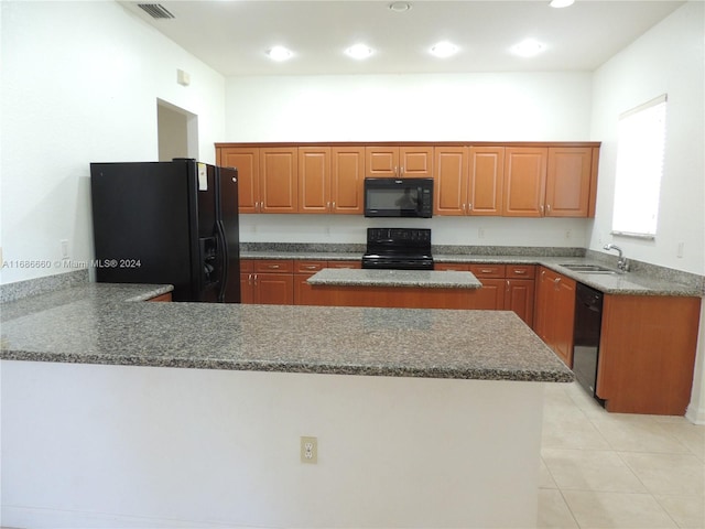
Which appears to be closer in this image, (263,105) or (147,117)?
(147,117)

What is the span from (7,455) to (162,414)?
71 cm

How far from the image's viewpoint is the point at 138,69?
10.9 feet

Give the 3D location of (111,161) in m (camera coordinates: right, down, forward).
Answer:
(-1.68, -0.72, 3.05)

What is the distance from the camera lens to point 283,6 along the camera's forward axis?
122 inches

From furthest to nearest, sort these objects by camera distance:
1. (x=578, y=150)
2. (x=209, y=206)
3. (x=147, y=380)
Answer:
1. (x=578, y=150)
2. (x=209, y=206)
3. (x=147, y=380)

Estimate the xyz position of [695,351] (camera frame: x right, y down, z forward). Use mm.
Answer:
(2215, 558, 2828)

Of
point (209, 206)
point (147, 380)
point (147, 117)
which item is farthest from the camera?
point (147, 117)

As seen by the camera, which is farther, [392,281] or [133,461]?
[392,281]

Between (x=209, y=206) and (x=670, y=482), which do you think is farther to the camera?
(x=209, y=206)

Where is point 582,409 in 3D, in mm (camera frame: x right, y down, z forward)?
(1577, 995, 3008)

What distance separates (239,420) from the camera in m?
1.65

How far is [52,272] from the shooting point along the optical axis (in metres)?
2.57

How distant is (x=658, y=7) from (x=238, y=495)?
392 centimetres

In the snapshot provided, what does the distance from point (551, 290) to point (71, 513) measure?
147 inches

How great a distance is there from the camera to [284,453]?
1.65 m

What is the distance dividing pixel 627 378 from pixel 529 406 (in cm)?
185

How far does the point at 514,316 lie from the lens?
6.56 ft

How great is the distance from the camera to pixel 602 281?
3.10 meters

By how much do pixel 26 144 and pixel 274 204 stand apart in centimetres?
261

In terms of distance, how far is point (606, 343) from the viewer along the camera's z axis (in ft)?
9.58

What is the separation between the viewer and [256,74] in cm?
484

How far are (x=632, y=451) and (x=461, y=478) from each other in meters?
1.51
